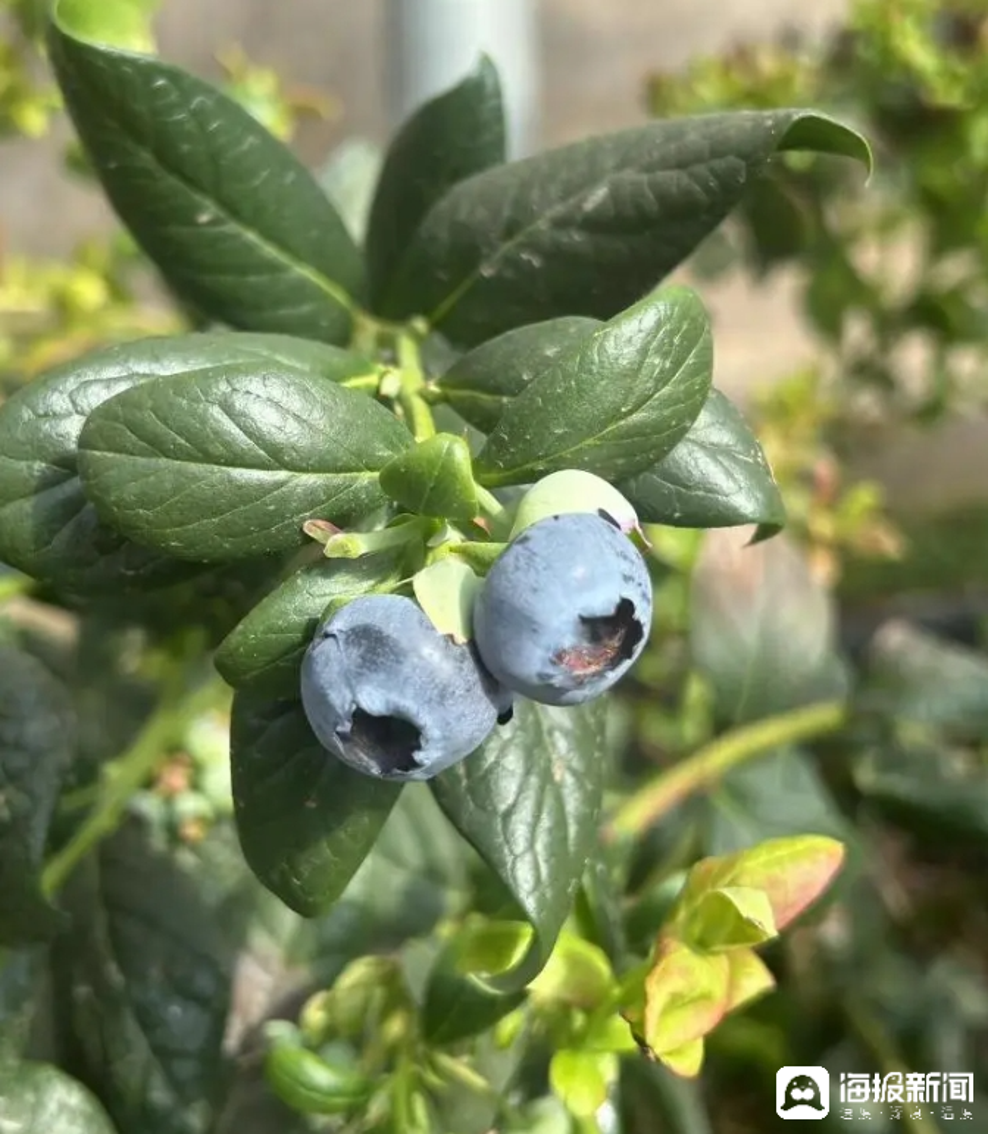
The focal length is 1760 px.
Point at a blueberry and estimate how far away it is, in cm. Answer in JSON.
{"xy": [396, 690], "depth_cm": 13.1}
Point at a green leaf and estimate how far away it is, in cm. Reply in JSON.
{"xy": [588, 221], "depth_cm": 16.5}
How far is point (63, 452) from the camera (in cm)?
15.2
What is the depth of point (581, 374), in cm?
14.1
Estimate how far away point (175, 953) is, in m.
0.196
